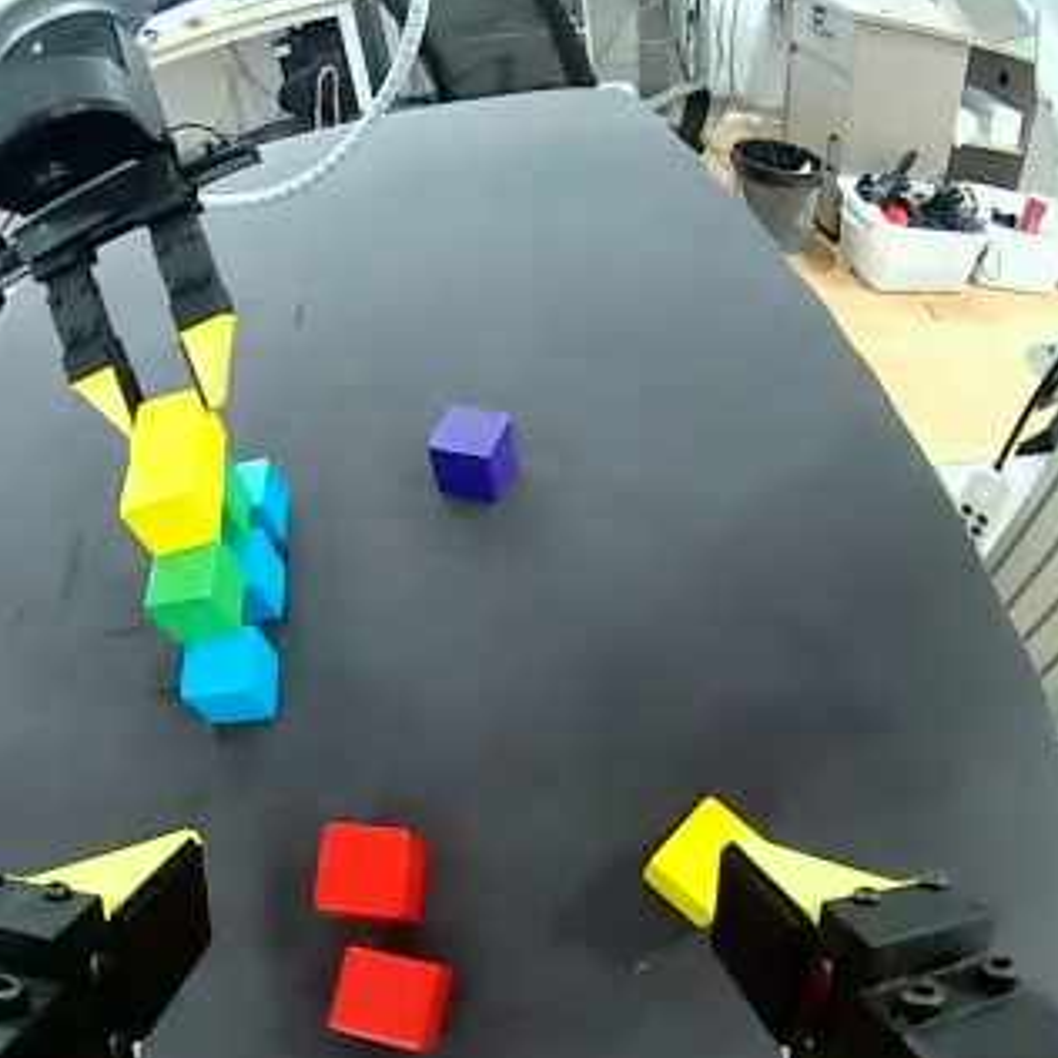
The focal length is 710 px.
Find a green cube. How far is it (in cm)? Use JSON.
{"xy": [199, 587], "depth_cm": 25.2}
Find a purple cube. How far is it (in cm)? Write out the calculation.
Location: (473, 440)
Edge pixels: (472, 410), (472, 497)
Apparent size = 497 - 410 = 87 px
Actual size ≈ 4.1 cm
Distance = focal length * actual size / apparent size = 710 * 4.1 / 87 = 33.5 cm
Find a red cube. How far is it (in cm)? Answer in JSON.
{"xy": [393, 999], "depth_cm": 19.2}
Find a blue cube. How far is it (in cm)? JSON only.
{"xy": [229, 674], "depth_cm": 26.5}
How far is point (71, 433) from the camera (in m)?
0.421
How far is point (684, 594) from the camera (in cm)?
29.0
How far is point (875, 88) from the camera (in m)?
1.256
